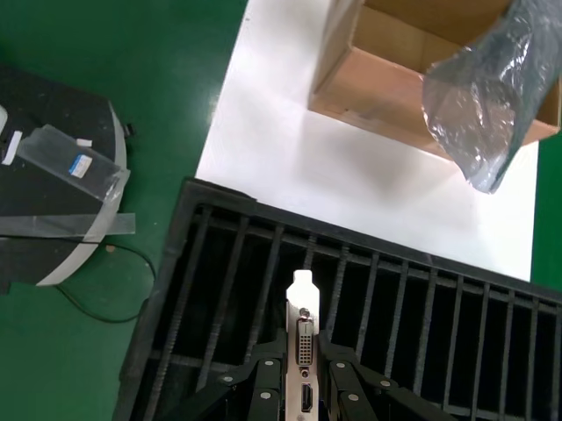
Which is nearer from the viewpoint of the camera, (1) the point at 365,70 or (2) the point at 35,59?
(1) the point at 365,70

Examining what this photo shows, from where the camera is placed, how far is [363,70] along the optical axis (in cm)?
41.7

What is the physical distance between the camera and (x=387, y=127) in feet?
1.770

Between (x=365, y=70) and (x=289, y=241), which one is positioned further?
(x=365, y=70)

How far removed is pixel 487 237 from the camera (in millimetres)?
593

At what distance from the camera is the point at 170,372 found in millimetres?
341

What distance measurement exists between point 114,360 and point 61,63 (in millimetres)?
970

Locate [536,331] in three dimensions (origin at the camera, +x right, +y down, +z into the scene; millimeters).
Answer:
(338, 159, 453)

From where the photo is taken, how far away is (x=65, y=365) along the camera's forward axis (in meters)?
1.003

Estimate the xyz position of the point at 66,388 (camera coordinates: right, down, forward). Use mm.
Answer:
(-634, 514, 996)

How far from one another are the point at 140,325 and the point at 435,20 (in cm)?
65.3

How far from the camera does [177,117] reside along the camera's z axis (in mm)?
1190

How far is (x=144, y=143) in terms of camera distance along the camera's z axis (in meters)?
1.147

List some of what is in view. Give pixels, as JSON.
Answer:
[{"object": "bracket", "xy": [303, 338]}]

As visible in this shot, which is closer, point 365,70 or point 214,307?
point 214,307

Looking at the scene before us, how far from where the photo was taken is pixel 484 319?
1.376 feet

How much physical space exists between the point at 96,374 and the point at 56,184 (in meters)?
0.588

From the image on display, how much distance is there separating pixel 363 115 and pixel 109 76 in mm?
997
